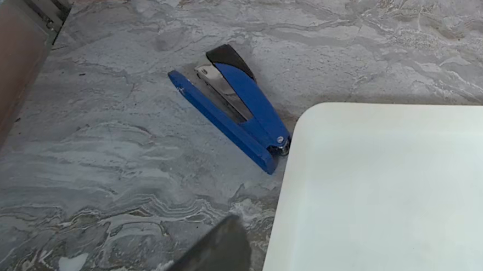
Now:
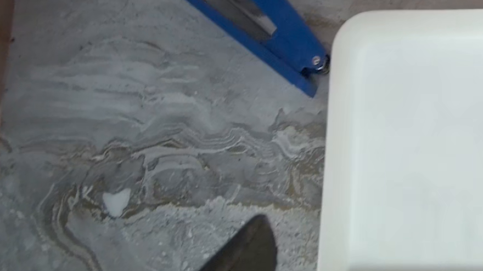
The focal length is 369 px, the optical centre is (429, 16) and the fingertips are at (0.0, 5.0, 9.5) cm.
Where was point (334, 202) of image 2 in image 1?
[275, 265]
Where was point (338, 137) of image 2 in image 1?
[288, 202]
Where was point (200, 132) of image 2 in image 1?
[166, 202]
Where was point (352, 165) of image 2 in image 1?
[295, 229]
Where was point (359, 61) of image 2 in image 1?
[315, 139]
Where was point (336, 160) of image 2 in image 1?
[283, 225]
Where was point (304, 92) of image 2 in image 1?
[265, 170]
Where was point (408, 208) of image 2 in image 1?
out of view
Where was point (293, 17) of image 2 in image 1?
[268, 107]
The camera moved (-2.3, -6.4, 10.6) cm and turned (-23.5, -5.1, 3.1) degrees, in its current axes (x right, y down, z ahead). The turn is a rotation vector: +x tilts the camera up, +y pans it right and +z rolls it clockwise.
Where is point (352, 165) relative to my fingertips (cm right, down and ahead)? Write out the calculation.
Match in image 1: (295, 229)
Lens distortion: small
Without the rotation = (295, 229) rotated by (23.5, 5.1, -3.1) degrees = (352, 60)
Disparity in y = 60 − 165 = -105 px
Pixels from centre = 60 − 16 = 44 px
Depth = (focal length × move down − pixels from centre × move ahead) ÷ disparity = (369 × (-6.4) − 44 × 10.6) ÷ (-105) = (-2361.6 − 466.4) ÷ (-105) = -2828 ÷ (-105) = 26.9 cm
Right of the camera ≈ -5.6 cm
Down from the camera ≈ 10.2 cm
From the fingertips = (right, down, depth) − fingertips = (-5.6, 10.2, 26.9) − (0.0, 5.0, 9.5) = (-5.6, 5.2, 17.4) cm
Would closing now pinch that exact spot? no
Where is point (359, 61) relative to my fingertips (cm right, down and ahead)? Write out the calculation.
Match in image 1: (315, 139)
Lens distortion: small, but non-square pixels can throw off triangulation
Depth by eye ≈ 27.9 cm
Right of the camera ≈ -5.2 cm
Down from the camera ≈ 3.1 cm
From the fingertips = (right, down, depth) − fingertips = (-5.2, 3.1, 27.9) − (0.0, 5.0, 9.5) = (-5.2, -1.9, 18.4) cm
Would closing now pinch that exact spot? no
